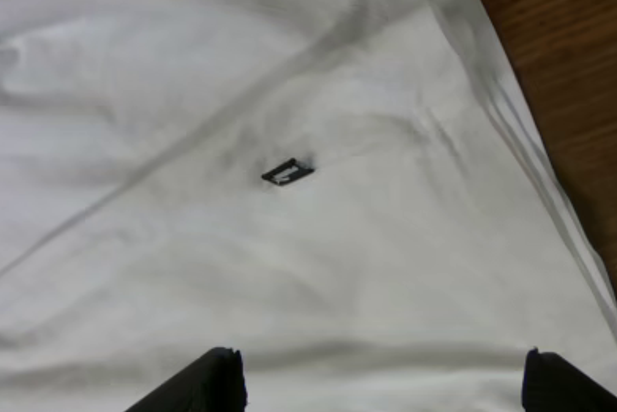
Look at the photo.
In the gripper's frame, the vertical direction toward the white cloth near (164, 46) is up.
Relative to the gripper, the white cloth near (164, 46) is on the left.
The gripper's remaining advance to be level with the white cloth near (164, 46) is 0.15 m.
